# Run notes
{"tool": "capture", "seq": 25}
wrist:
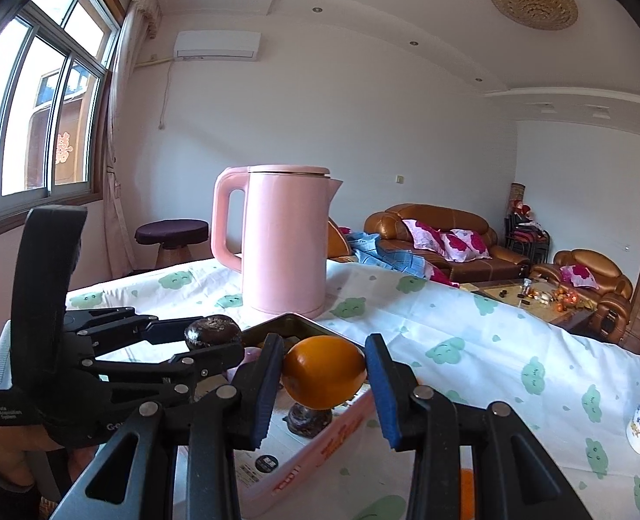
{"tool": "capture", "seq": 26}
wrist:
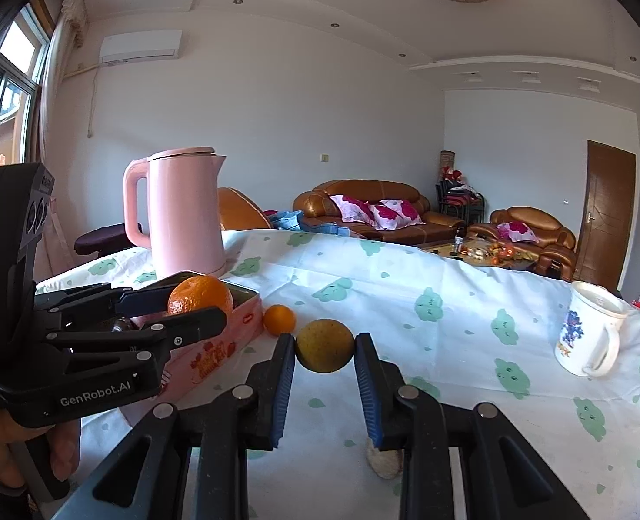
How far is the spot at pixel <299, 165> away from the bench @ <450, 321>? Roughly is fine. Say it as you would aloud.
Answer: two hundred seventy-five centimetres
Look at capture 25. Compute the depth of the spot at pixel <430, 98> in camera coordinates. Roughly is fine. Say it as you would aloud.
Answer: two hundred sixty-nine centimetres
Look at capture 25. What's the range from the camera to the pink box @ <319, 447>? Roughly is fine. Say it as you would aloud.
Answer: sixteen centimetres
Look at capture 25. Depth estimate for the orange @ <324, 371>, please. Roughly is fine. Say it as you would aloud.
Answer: ten centimetres
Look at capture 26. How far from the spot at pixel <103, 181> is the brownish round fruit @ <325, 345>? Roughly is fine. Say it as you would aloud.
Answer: two hundred sixty-three centimetres
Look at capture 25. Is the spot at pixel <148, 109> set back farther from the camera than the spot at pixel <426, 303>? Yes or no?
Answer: yes
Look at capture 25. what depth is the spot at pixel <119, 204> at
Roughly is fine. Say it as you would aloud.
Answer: one hundred seventy-six centimetres
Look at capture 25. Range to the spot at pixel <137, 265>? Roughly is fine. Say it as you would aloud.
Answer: two hundred two centimetres
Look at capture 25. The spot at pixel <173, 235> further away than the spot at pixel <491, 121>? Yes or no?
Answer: no
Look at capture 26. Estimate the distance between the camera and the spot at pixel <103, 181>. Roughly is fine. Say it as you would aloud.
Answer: one hundred seventy-two centimetres
